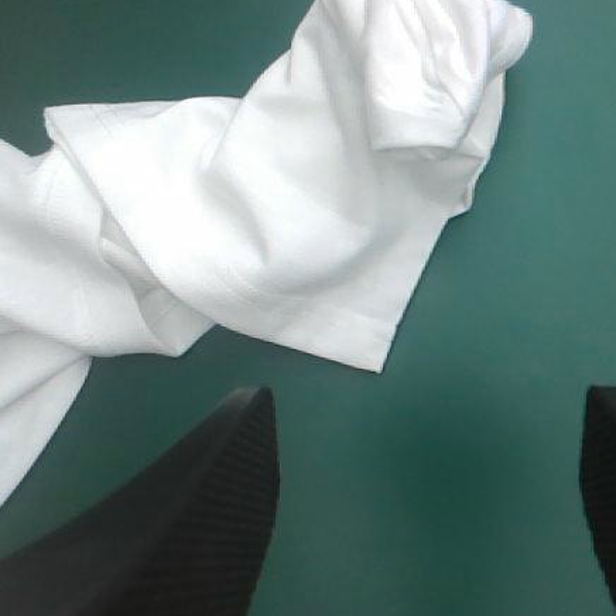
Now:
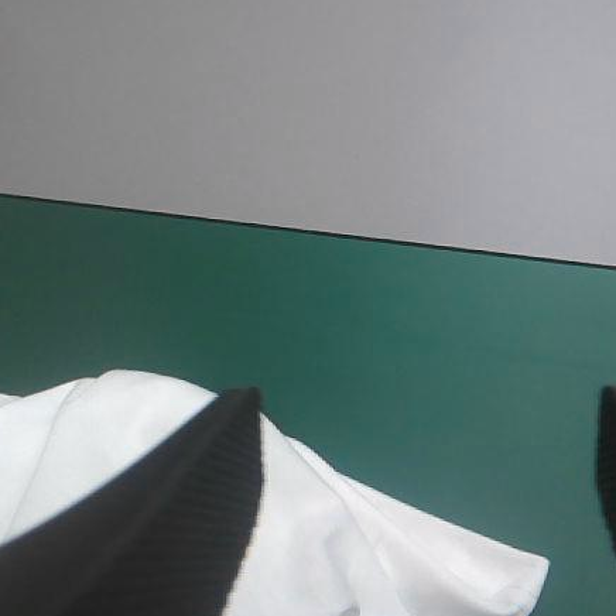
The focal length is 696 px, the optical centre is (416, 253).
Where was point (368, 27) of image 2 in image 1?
out of view
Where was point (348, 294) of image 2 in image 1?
out of view
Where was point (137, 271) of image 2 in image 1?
out of view
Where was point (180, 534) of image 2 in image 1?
on the gripper
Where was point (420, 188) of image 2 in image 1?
out of view
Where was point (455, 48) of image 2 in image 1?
out of view
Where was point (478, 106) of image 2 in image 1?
out of view
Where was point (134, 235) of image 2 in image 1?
out of view
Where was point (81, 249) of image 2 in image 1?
out of view
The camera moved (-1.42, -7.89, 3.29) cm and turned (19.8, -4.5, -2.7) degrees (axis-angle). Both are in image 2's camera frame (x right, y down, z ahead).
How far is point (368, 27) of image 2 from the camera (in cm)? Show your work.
Same point in image 1: out of view, so can't triangulate
Depth by eye ≈ 46.6 cm
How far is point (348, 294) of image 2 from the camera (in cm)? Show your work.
Same point in image 1: out of view, so can't triangulate
Depth by eye ≈ 36.2 cm
